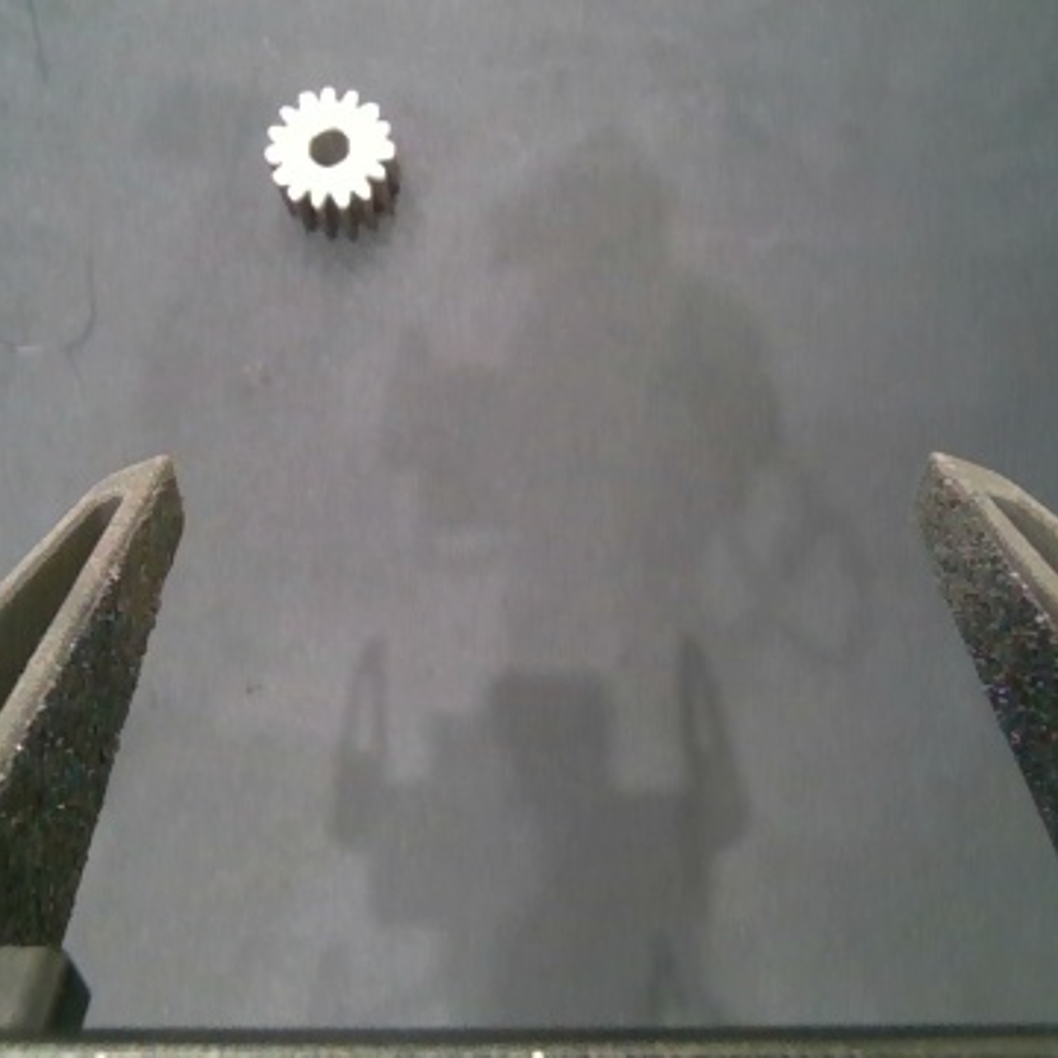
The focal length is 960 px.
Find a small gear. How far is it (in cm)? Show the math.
Location: (333, 148)
Endpoints: (299, 94), (373, 229)
Span in the image = √((373 - 299)² + (229 - 94)²) = 154 px
True span ≈ 4.9 cm
Distance = focal length · true span / span in the image = 960 · 4.9 / 154 = 30.5 cm
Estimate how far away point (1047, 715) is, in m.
0.097
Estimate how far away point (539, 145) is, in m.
0.341
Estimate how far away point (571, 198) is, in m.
0.338
